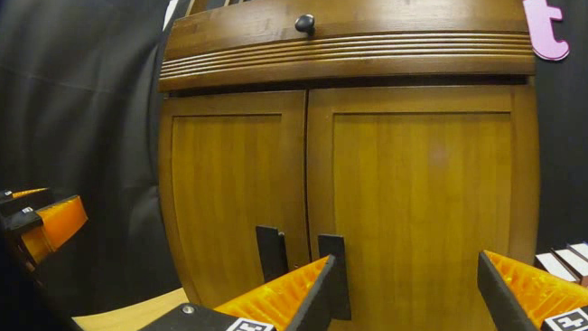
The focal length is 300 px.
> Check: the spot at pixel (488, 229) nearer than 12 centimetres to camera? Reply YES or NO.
NO
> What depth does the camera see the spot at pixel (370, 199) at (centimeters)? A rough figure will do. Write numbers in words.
Thirty-five centimetres
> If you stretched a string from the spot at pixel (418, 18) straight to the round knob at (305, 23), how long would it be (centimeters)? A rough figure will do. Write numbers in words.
Fifteen centimetres
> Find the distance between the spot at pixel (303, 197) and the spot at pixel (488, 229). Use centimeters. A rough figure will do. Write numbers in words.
Twenty-four centimetres
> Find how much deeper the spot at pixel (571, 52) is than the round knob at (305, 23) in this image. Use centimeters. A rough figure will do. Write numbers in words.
Twenty centimetres
